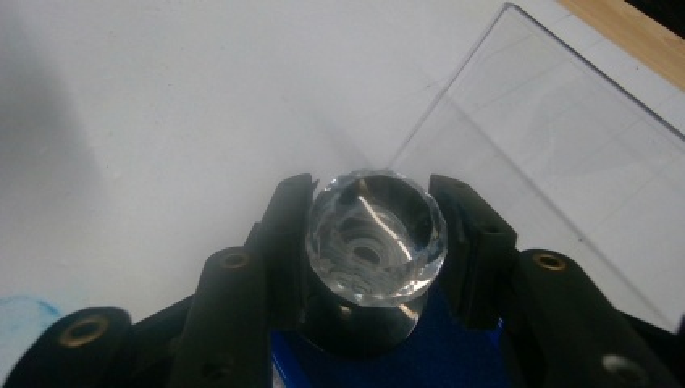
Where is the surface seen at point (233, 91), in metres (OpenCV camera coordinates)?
(-0.062, -0.059, 0.202)

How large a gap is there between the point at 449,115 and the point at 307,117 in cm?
8.4

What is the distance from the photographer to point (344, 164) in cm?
18.6

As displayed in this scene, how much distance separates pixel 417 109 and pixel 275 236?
159 millimetres

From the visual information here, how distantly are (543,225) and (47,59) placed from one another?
0.948 feet

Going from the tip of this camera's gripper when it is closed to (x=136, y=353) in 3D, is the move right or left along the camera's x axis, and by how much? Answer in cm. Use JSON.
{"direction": "left", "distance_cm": 4.4}

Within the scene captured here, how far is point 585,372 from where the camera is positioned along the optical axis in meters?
0.046

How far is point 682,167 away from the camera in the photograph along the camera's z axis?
20.6 cm

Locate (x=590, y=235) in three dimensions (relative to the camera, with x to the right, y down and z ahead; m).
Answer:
(0.128, 0.021, 0.179)

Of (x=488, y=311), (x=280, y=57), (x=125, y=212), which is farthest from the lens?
(x=280, y=57)

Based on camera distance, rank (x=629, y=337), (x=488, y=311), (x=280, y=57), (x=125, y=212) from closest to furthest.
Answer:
(x=629, y=337)
(x=488, y=311)
(x=125, y=212)
(x=280, y=57)

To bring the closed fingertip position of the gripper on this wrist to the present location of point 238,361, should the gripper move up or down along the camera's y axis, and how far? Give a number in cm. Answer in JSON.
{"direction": "down", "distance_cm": 1.6}

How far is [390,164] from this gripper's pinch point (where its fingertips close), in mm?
81

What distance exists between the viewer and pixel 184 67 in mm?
207

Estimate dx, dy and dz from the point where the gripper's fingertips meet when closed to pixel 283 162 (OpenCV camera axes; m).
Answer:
(-0.039, -0.023, 0.071)

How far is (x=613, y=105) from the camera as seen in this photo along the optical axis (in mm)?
226

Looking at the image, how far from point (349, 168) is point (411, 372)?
99 millimetres

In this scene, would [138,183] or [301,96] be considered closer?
[138,183]

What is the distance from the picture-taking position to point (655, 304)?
0.165m

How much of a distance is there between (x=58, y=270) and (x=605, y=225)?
0.855 feet

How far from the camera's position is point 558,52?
0.805ft

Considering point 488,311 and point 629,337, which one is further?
point 488,311

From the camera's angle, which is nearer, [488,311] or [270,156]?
[488,311]

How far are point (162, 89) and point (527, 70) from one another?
230mm

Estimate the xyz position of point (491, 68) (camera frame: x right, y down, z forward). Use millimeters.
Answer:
(99, -83, 231)

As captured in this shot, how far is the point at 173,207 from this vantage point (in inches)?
6.52

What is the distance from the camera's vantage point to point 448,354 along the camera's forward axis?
13.3 centimetres
